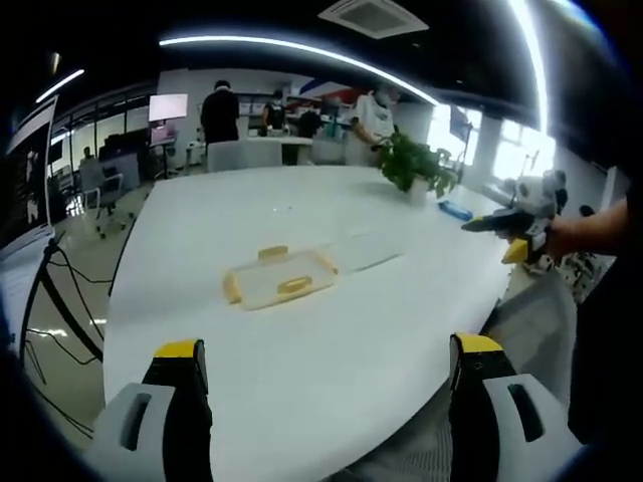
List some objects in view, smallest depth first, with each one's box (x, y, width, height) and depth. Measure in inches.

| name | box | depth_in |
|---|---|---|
| clear plastic container | [224, 246, 114, 64] | 14.7 |
| green potted plant | [380, 133, 78, 71] | 31.6 |
| blue object | [438, 201, 35, 21] | 33.8 |
| gray mesh chair | [207, 139, 75, 34] | 43.7 |
| gray mesh chair | [310, 137, 36, 29] | 102.5 |

